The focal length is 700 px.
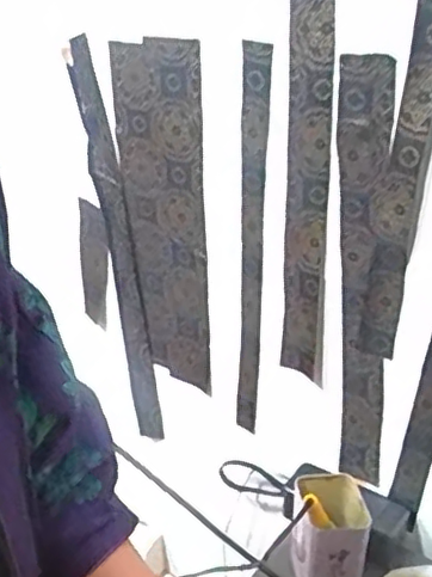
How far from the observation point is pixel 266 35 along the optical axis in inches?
25.45

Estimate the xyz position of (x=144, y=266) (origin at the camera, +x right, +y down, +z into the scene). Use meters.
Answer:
(-0.085, -0.025, 0.847)

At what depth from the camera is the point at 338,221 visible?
26.58 inches

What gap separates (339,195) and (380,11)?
0.158 m

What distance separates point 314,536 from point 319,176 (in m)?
0.341

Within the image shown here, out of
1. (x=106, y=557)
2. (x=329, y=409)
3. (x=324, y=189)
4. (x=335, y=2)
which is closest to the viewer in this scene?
(x=106, y=557)

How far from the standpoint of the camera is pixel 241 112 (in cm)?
69.4

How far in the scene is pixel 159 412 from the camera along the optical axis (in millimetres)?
949

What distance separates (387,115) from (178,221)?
267 mm

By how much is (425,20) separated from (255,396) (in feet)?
1.439

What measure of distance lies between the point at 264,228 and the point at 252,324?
0.408 ft

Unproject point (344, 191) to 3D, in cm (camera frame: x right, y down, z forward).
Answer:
(11.7, -8.8, 66.2)

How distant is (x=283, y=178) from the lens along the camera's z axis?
69.6cm

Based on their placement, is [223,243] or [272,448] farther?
[272,448]

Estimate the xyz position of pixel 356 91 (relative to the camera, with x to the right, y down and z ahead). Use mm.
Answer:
(119, -167, 623)

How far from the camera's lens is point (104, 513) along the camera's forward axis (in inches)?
16.15

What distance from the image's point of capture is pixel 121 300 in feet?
2.921

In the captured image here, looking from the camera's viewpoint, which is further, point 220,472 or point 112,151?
point 220,472

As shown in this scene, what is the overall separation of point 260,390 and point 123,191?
0.281m

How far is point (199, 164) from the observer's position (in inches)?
29.38

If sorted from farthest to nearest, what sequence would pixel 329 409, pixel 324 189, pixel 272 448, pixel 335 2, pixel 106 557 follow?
pixel 272 448
pixel 329 409
pixel 324 189
pixel 335 2
pixel 106 557

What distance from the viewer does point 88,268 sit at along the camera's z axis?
0.901 meters

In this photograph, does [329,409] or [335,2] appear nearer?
[335,2]
